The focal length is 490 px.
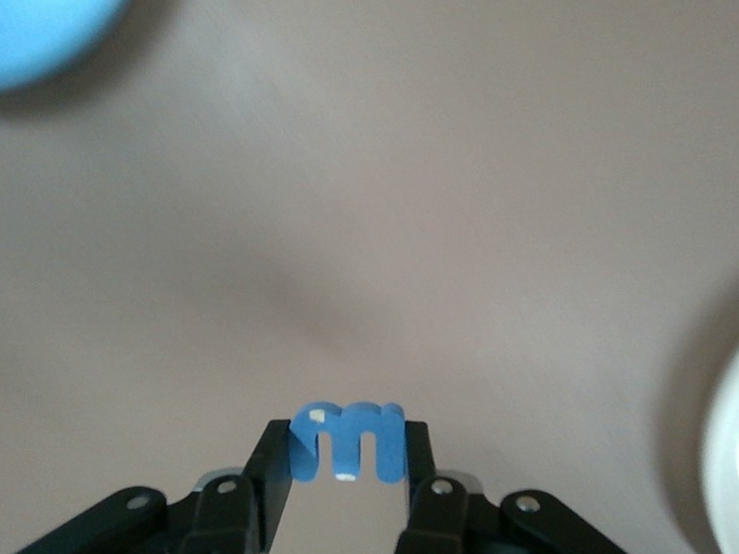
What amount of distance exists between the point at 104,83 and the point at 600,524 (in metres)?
0.347

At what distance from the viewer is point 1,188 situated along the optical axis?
26.3 cm

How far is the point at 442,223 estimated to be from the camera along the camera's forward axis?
0.808ft

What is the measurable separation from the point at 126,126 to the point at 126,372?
0.131 m

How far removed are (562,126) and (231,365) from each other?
0.209 m

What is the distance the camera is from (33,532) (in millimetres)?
270

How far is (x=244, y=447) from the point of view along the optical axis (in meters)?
0.258

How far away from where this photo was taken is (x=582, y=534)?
3.82 inches

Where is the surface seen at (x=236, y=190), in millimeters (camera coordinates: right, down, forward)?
(-69, -45, 253)

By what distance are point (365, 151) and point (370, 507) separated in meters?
0.186

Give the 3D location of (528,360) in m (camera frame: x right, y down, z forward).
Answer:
(0.081, 0.043, 0.246)

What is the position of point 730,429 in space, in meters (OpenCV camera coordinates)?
(0.173, 0.073, 0.227)

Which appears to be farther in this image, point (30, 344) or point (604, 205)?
point (30, 344)

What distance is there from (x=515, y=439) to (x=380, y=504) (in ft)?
0.260

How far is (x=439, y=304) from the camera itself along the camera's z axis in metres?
0.248

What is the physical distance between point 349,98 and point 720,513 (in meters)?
0.271

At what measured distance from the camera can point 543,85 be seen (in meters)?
0.240

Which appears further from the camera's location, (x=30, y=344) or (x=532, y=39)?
(x=30, y=344)

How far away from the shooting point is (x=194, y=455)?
261 mm

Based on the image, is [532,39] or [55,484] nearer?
[532,39]

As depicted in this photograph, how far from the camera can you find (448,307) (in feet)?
0.813
